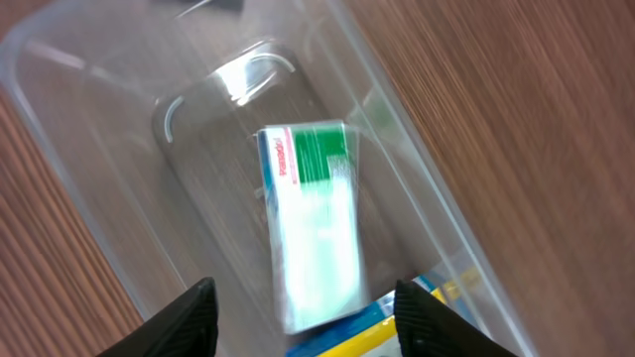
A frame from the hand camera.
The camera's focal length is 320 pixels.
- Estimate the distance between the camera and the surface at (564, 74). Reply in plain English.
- Relative to the camera, the surface at (564, 74) sits at a depth of 24.0 cm.
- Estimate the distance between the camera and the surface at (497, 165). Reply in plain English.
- Relative to the camera, the surface at (497, 165) sits at a depth of 23.8 cm.
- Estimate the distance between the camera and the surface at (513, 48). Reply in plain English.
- Relative to the camera, the surface at (513, 48) sits at a depth of 23.8 cm.
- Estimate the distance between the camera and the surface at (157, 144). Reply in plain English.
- Relative to the camera, the surface at (157, 144) sits at a depth of 22.5 cm.
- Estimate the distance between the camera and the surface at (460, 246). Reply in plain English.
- Relative to the camera, the surface at (460, 246) sits at a depth of 23.7 cm.
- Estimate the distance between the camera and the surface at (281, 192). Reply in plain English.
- Relative to the camera, the surface at (281, 192) sits at a depth of 19.7 cm.
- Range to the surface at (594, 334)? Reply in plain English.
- Relative to the camera, the surface at (594, 334) sits at a depth of 24.3 cm.
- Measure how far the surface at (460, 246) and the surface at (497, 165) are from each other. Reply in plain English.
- The direct distance between the surface at (460, 246) and the surface at (497, 165) works out to 6.6 cm.
